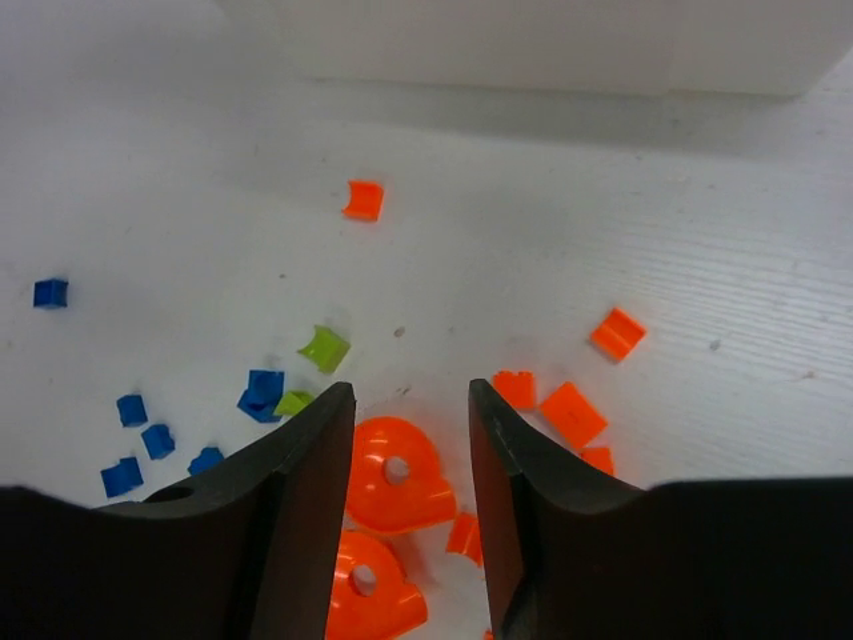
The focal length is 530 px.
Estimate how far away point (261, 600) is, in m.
0.067
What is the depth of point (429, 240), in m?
0.243
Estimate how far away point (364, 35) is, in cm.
21.9
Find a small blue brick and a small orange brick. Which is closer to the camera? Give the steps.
Small blue brick: at (157, 440), depth ≈ 26.8 cm
Small orange brick: at (567, 410), depth ≈ 20.0 cm
Depths: 20.0 < 26.8
Closer to the camera: small orange brick
